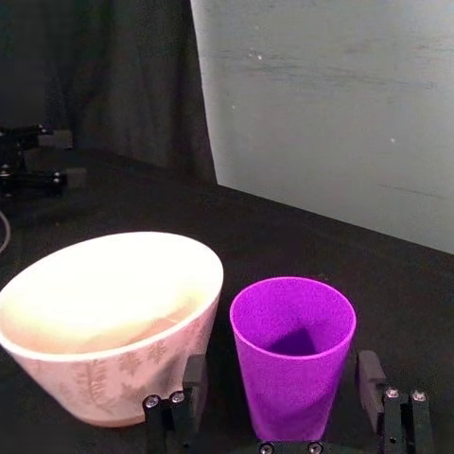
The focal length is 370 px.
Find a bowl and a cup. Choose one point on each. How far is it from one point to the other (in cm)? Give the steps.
Bowl: at (106, 317), depth ≈ 28.2 cm
Cup: at (293, 363), depth ≈ 15.7 cm
Difference across the image ≈ 13.0 cm
Depth difference = 28.2 - 15.7 = 12.5 cm
Total distance = sqrt(difference across the image^2 + depth difference^2) = sqrt(13.0^2 + 12.5^2) = 18.0 cm
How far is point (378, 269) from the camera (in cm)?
38.1
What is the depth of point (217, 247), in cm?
43.0
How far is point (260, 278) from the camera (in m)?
0.375
